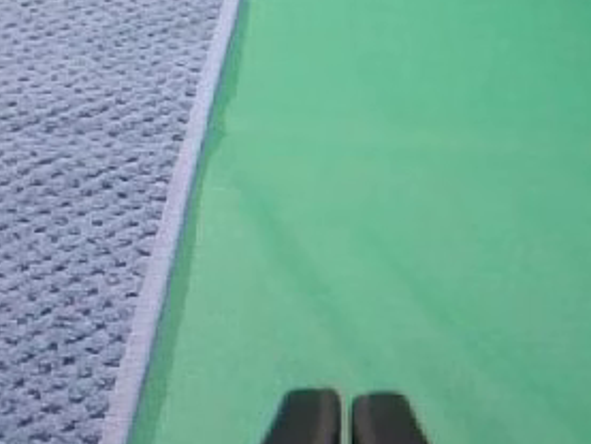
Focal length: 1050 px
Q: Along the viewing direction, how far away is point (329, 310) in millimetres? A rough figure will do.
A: 321
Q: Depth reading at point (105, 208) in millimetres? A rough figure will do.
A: 354
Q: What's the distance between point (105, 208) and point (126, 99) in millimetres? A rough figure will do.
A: 64
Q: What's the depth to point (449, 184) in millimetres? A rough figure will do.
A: 369
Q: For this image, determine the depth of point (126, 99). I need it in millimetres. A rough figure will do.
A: 403
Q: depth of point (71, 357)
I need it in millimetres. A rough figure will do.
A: 305
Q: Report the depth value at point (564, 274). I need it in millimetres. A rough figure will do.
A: 334
